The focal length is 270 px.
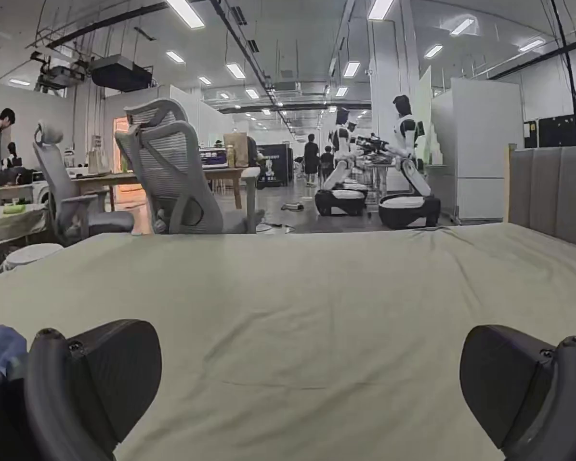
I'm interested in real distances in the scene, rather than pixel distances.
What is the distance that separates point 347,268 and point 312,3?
6781 mm

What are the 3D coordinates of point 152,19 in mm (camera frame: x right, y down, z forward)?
(-3368, -4814, 4672)

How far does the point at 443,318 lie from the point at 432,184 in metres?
3.481

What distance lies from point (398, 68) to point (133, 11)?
548.5cm

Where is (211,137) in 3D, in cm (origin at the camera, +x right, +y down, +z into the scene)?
(-218.3, -256.5, 721.9)

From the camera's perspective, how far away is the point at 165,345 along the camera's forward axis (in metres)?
0.406

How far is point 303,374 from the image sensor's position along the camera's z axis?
34.8 centimetres

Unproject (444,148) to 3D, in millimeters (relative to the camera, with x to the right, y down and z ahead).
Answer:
(1971, -996, 2963)

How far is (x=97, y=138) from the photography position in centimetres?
599.5

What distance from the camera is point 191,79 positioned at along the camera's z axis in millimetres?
6701

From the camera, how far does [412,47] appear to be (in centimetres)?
467.0

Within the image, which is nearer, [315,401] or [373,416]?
[373,416]

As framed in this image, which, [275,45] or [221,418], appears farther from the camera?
[275,45]

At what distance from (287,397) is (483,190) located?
328.6cm

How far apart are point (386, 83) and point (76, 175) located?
18.952ft

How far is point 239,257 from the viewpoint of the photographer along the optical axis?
84.1cm

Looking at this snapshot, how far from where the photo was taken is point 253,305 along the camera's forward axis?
21.59 inches

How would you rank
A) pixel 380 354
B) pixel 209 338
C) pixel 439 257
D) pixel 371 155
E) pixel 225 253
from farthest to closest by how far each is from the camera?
pixel 371 155 > pixel 225 253 > pixel 439 257 > pixel 209 338 > pixel 380 354

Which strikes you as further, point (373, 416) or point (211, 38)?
point (211, 38)

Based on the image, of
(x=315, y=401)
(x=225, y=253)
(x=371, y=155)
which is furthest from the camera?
(x=371, y=155)

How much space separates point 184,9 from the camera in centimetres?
314.6

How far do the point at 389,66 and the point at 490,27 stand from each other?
3.559 metres

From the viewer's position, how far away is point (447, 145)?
287.3 cm
